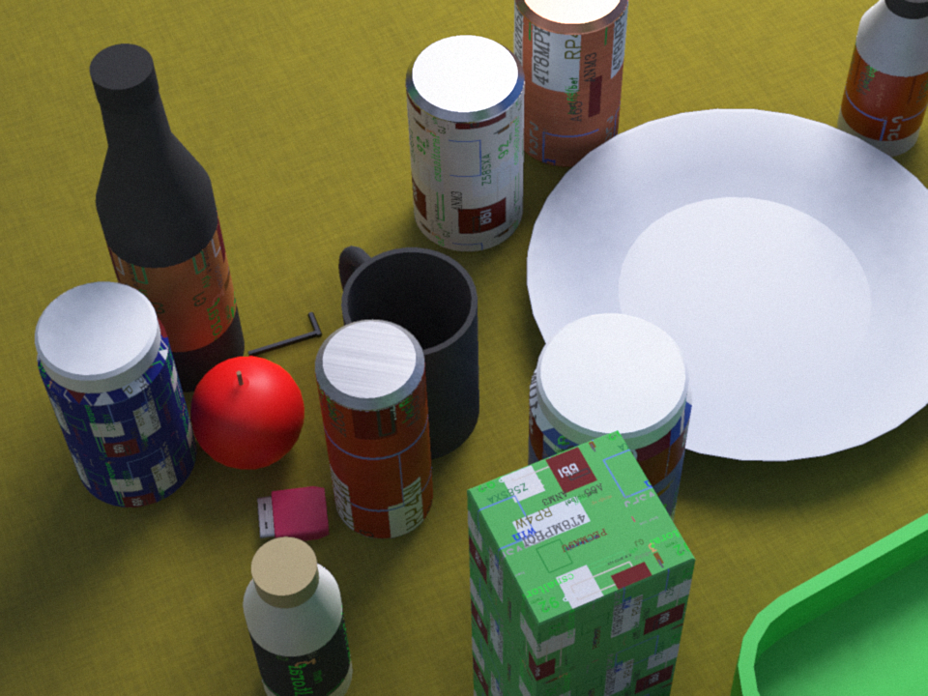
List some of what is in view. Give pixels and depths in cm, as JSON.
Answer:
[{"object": "plate", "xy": [752, 274], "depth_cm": 102.4}, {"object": "can", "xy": [569, 74], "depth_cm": 100.9}]

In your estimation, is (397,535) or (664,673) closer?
(664,673)

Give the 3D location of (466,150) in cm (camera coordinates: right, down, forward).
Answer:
(0.1, -11.0, 96.3)

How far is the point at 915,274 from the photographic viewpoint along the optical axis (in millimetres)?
1010

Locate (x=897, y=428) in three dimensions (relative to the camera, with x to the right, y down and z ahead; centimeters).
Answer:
(24.1, 4.5, 96.5)

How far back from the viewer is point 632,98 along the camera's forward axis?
1113 mm

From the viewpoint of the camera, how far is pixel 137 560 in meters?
0.926

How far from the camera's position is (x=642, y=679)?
756 millimetres

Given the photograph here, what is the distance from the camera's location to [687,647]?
891 mm

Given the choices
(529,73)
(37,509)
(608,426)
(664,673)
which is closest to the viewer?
(664,673)

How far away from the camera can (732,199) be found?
41.62 inches

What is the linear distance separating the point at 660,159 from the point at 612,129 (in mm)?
36

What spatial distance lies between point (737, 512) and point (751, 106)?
299 mm

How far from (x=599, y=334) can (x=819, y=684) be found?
211mm

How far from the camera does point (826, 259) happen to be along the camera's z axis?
3.377 ft

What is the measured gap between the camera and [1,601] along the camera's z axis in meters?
0.913

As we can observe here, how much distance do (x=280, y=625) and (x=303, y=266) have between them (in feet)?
0.972
